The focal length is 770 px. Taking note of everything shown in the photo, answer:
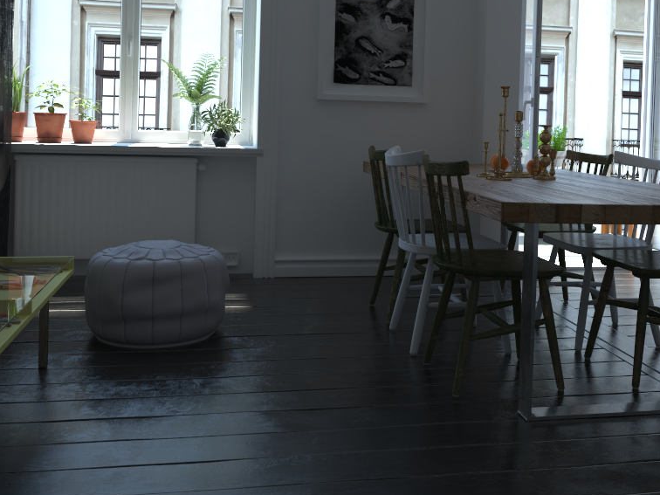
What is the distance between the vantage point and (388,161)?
3.25m

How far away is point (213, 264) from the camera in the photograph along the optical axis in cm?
336

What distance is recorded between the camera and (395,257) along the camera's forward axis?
479cm

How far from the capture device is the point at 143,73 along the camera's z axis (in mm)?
4870

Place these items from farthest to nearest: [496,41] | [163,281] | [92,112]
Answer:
[92,112]
[496,41]
[163,281]

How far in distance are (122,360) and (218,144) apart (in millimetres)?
1871

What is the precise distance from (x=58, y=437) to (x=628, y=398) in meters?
1.88

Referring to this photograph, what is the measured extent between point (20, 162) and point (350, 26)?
2048 millimetres

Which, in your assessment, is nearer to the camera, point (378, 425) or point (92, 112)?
point (378, 425)

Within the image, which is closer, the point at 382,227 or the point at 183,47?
the point at 382,227

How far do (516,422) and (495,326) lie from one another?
1.19 m

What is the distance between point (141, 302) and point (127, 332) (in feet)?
0.47

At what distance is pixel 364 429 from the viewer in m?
2.48

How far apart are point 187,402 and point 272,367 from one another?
440mm

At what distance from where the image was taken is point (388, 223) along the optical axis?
3.88m

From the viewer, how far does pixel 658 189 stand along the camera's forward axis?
9.79ft

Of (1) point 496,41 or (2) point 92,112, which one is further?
(2) point 92,112

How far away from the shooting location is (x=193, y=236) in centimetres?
463

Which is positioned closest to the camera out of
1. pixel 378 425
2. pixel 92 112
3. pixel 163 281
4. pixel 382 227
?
pixel 378 425

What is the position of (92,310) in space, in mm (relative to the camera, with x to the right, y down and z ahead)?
(-977, 250, 3304)

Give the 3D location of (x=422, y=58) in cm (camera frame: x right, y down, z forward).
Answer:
(57, -116, 463)

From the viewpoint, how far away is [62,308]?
3.88 meters

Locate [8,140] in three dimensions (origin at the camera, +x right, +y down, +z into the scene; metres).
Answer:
(-1.75, -0.59, 4.25)
